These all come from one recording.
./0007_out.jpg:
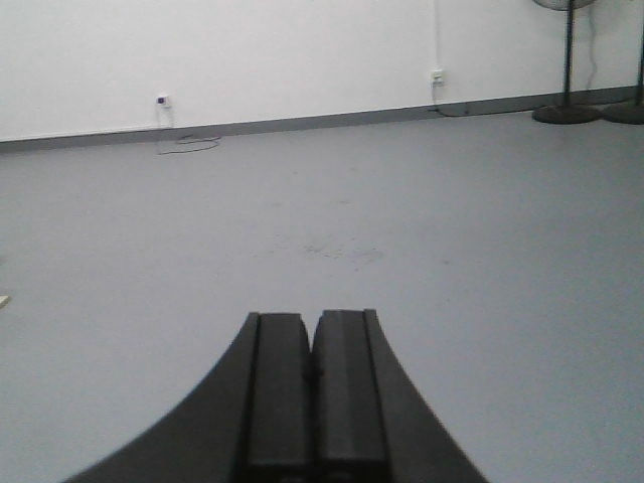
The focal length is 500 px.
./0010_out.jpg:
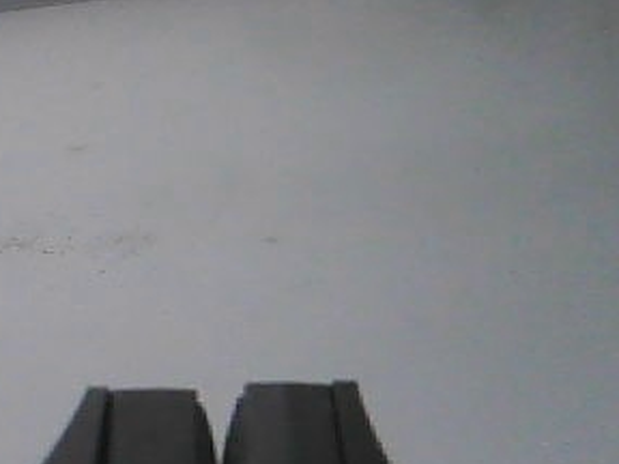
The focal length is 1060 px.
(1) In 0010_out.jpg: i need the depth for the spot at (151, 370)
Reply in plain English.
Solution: Around 5.4 feet.
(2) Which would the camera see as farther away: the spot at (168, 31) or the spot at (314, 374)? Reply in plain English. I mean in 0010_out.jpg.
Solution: Farther: the spot at (168, 31)
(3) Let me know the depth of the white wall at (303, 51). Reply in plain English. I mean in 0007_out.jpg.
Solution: The white wall at (303, 51) sits about 10.9 feet away.
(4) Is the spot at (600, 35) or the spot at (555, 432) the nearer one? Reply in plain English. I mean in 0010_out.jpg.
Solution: The spot at (555, 432) is the nearer one.
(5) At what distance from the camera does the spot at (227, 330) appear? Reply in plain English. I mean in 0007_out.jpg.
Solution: Close to 5.2 feet.
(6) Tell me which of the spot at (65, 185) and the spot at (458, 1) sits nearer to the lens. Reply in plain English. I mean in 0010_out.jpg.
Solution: It's the spot at (65, 185).
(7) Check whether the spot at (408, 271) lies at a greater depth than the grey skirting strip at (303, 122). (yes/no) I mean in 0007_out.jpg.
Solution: no
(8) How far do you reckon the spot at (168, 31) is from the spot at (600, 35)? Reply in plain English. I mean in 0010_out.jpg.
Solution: Just about 4.1 feet.
